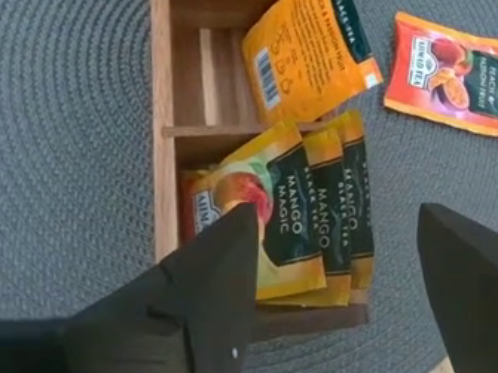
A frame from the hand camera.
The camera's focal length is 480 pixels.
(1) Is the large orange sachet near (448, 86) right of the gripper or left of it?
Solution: right
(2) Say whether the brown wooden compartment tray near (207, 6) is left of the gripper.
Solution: yes
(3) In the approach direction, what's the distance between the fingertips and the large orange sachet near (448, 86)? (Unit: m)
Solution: 0.179 metres
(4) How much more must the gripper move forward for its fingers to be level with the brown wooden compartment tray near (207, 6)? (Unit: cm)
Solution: 15.5 centimetres
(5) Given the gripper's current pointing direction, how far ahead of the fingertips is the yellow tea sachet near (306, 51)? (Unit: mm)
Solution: 120 millimetres
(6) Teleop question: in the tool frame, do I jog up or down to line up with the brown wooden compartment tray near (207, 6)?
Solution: up
